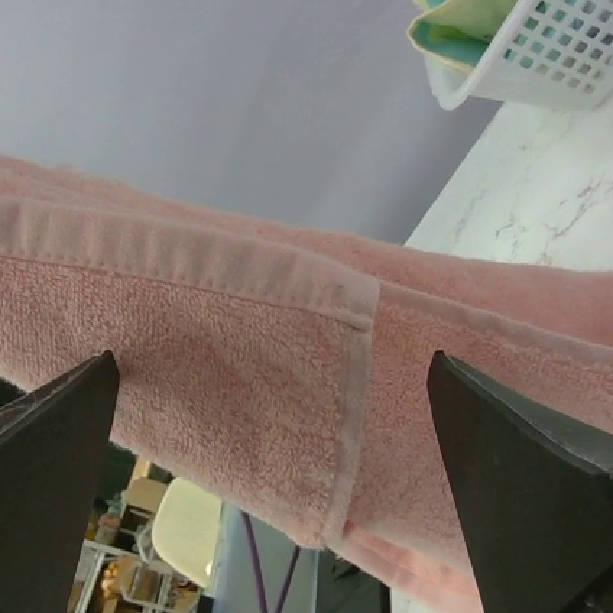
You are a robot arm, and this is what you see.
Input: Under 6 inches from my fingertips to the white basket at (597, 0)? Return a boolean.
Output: False
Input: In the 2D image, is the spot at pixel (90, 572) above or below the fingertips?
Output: Below.
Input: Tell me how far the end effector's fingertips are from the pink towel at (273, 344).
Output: Approximately 0.6 centimetres.
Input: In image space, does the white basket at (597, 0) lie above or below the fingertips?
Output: Above.
